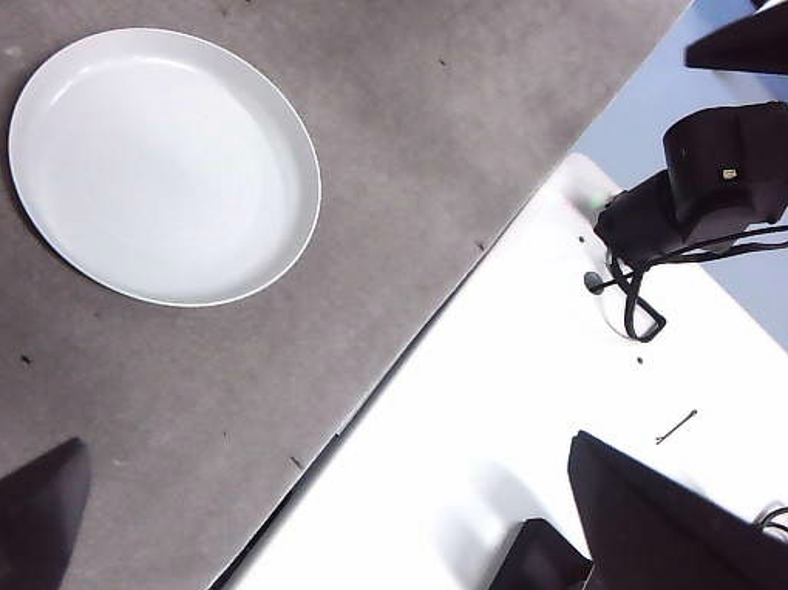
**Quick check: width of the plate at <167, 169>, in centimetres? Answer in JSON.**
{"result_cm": 19}

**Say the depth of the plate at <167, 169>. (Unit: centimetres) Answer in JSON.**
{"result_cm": 44}

